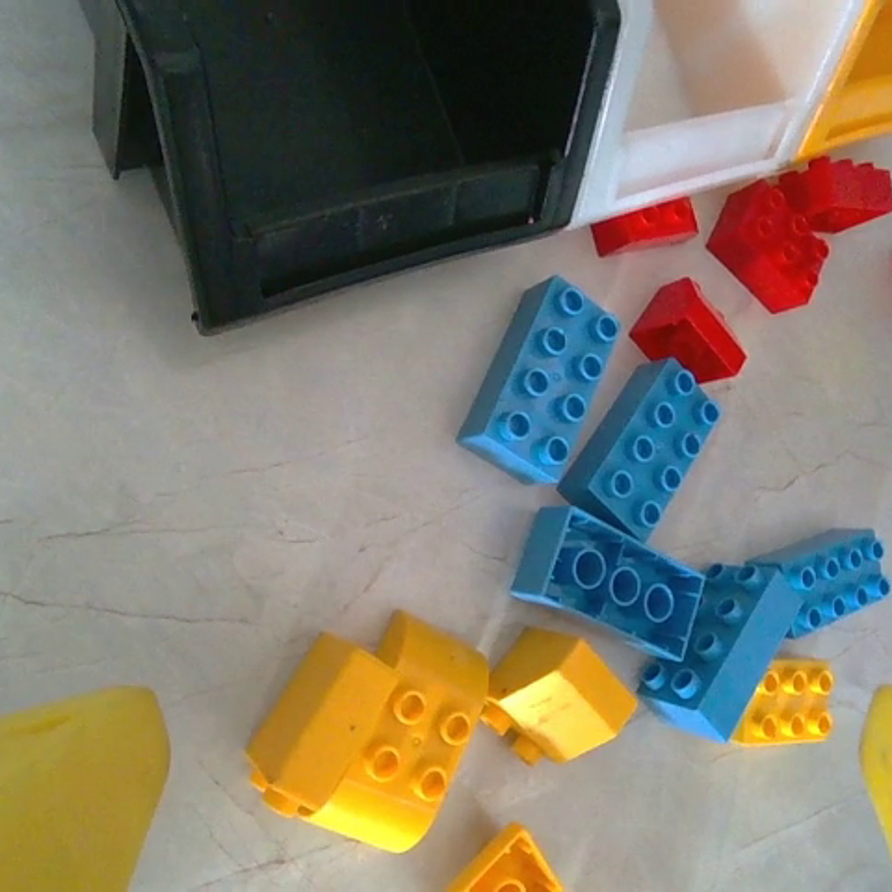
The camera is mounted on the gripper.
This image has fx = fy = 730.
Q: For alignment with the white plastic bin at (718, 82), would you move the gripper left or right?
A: right
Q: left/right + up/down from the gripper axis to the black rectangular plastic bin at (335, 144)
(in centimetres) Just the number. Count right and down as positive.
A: -5.4, -5.8
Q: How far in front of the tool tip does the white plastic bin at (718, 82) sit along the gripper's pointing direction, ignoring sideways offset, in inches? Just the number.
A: 10.4
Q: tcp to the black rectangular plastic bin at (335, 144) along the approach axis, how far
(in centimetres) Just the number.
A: 17.9
